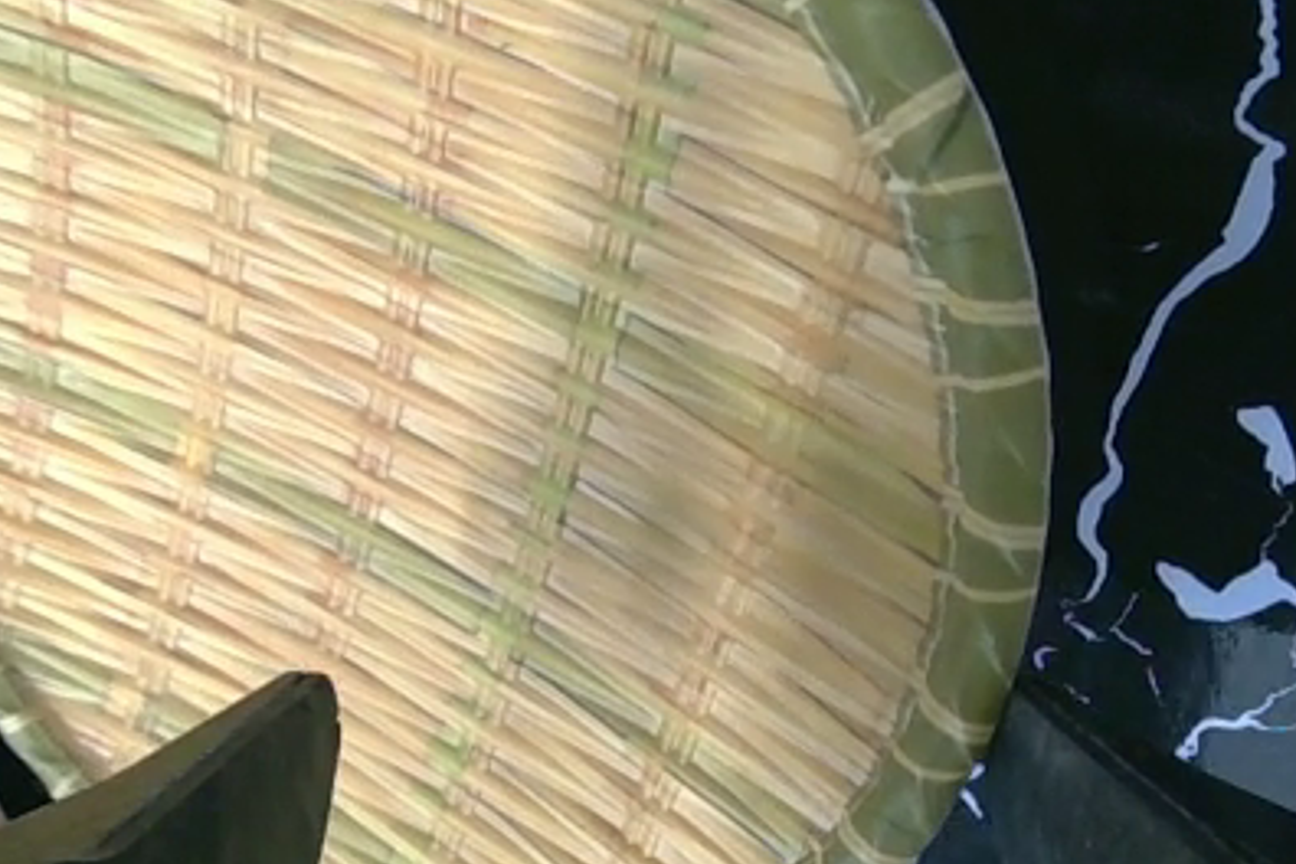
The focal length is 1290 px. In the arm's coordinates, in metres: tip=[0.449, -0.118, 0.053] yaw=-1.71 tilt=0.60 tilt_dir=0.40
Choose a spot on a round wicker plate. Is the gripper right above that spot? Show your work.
Round wicker plate: pixel (414, 230)
Going straight down, the gripper lands at: (696, 651)
Error right in the image ~ -0.039 m
Error up in the image ~ 0.050 m
Image right, in the arm's axes = (cos(yaw), sin(yaw)) = (cos(-1.71), sin(-1.71)) = (-0.139, -0.990)
Image up, in the arm's axes = (-sin(yaw), cos(yaw)) = (0.990, -0.139)
Move = error right * image right + error up * image up = -0.039 * (-0.139, -0.990) + 0.050 * (0.990, -0.139) = (0.055, 0.032) m
Target = tip + move = (0.449, -0.118) + (0.055, 0.032) = (0.504, -0.086) m
Distance to move = sqrt(0.055**2 + 0.032**2) = 0.064 m
Lined up (within 0.02 m)? 0.064 >= 0.02, so no
